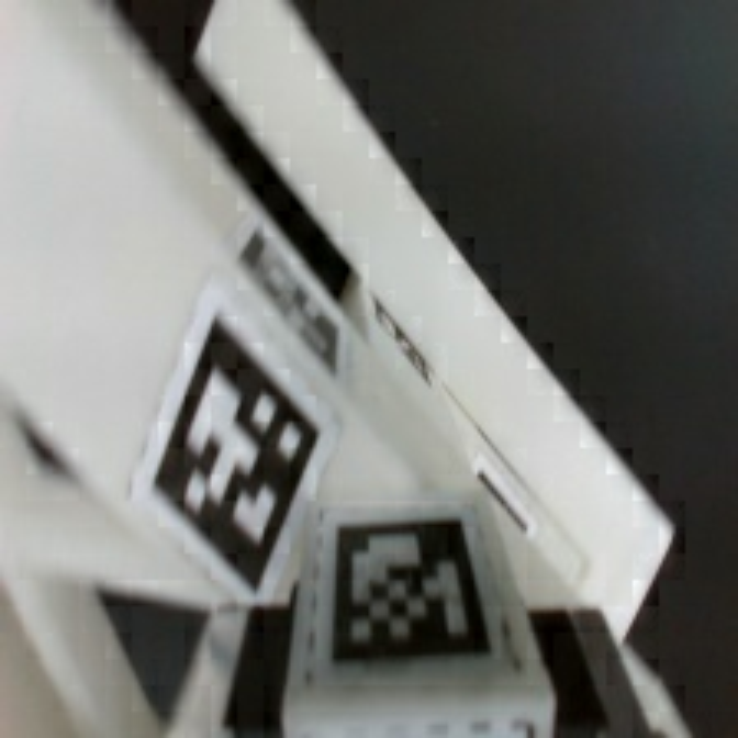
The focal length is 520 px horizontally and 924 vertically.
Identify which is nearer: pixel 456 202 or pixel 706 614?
pixel 456 202

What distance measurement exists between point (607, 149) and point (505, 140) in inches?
1.41

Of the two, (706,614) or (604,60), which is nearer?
(604,60)

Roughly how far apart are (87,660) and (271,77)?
97 mm

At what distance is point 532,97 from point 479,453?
0.07 m

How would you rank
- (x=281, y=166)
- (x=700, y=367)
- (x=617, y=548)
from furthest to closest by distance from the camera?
(x=700, y=367) > (x=617, y=548) > (x=281, y=166)

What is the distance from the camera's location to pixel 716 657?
0.22m

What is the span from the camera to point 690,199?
7.27 inches

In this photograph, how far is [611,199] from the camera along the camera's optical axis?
0.600 ft

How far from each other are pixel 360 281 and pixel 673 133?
11.4cm

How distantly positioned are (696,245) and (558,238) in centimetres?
5.1

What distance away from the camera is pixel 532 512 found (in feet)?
0.56

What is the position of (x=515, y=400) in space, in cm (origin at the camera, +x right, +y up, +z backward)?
(4.5, -0.7, -16.6)

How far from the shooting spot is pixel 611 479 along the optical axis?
6.75 inches

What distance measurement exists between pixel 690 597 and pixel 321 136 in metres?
0.18

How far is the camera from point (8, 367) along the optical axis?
0.323 feet

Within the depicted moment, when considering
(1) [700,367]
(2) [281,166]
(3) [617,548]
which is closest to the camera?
(2) [281,166]

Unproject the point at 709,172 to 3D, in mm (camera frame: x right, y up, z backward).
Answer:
(118, 38, -183)

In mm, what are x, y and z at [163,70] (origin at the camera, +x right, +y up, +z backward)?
(-67, 52, -166)

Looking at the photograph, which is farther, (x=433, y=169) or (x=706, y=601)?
(x=706, y=601)

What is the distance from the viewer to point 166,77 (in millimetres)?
167

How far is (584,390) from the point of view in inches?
7.65

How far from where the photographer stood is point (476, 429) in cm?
16.7
